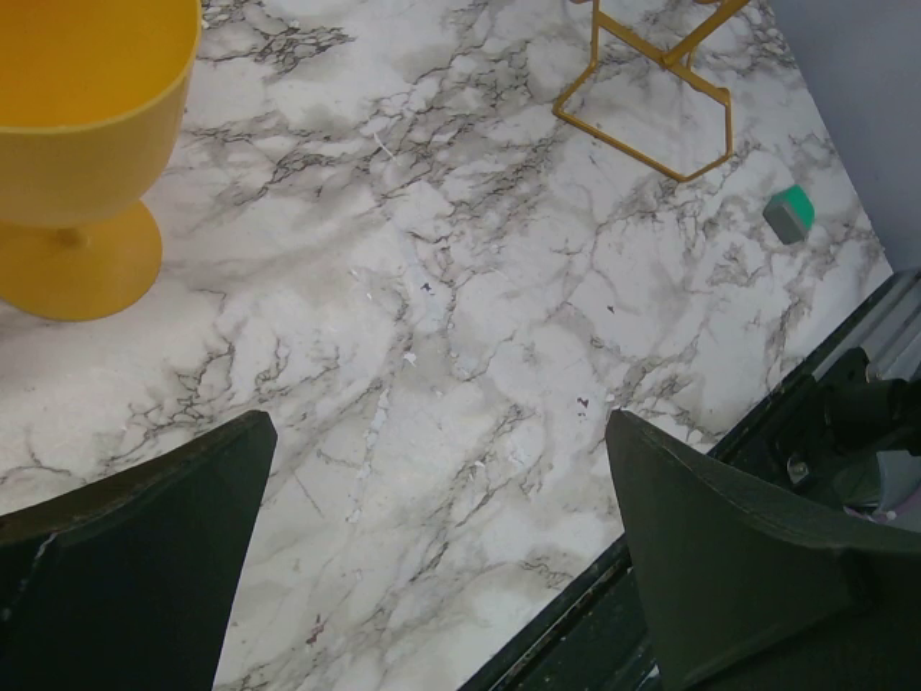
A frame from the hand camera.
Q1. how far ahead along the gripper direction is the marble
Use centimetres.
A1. around 18.5 cm

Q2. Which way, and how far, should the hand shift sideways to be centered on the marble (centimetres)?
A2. left by 2.5 cm

